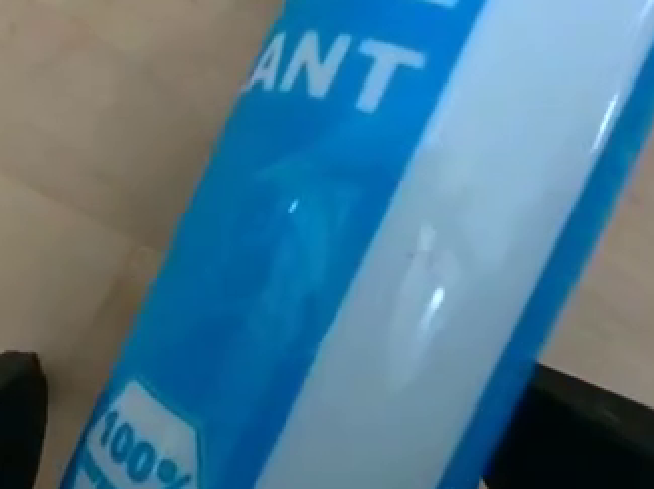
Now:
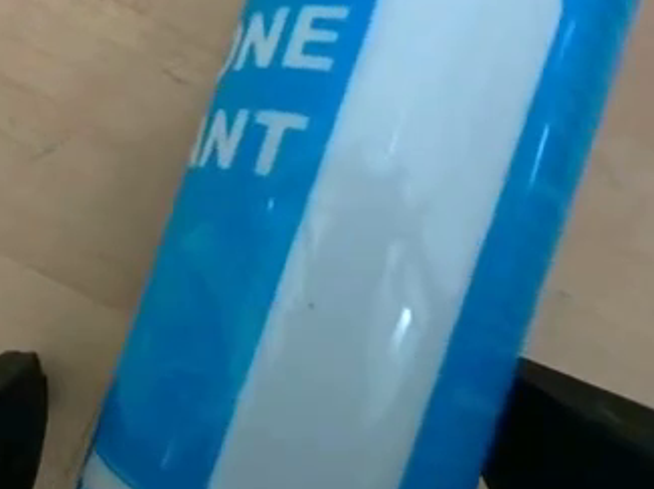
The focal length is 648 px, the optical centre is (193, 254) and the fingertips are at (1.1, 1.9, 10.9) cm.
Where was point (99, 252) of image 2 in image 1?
[99, 172]
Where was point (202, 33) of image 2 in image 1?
out of view
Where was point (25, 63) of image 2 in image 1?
out of view
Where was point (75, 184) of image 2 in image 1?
[77, 99]
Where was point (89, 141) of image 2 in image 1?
[92, 55]
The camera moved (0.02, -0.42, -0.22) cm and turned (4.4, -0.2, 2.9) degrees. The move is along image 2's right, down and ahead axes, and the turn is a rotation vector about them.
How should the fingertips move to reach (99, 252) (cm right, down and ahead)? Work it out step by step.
In image 1: (99, 172)
Lens distortion: small
Corrected for the turn = (99, 172) rotated by (-4.4, 0.2, -2.9) degrees = (99, 227)
Disparity in y = 227 - 252 = -25 px
Pixels from centre = 227 - 254 = -27 px
Depth = (focal length * move down - pixels from centre * move ahead) / disparity = (648 * (-0.42) - (-27) * (-0.22)) / (-25) = (-272.16 - 5.94) / (-25) = -278.1 / (-25) = 11.1 cm
Right of the camera = (x - centre x) * depth / focal length = (99 - 193) * 11.1 / 648 = -1.6 cm
Down from the camera = (y - centre y) * depth / focal length = (252 - 254) * 11.1 / 648 = 0.0 cm
From the fingertips = (right, down, depth) - fingertips = (-1.6, 0.0, 11.1) - (1.1, 1.9, 10.9) = (-2.7, -1.9, 0.2) cm
Is that point where the fingertips would close? maybe
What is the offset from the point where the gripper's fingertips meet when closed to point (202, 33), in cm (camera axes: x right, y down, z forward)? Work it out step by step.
In image 1: out of view, so can't triangulate
Depth by eye: about 10.8 cm
Right of the camera = (x - centre x) * depth / focal length = (202 - 193) * 10.8 / 648 = 0.1 cm
Down from the camera = (y - centre y) * depth / focal length = (33 - 254) * 10.8 / 648 = -3.7 cm
From the fingertips = (right, down, depth) - fingertips = (0.1, -3.7, 10.8) - (1.1, 1.9, 10.9) = (-1.0, -5.6, -0.1) cm
Is that point where the fingertips would close? no
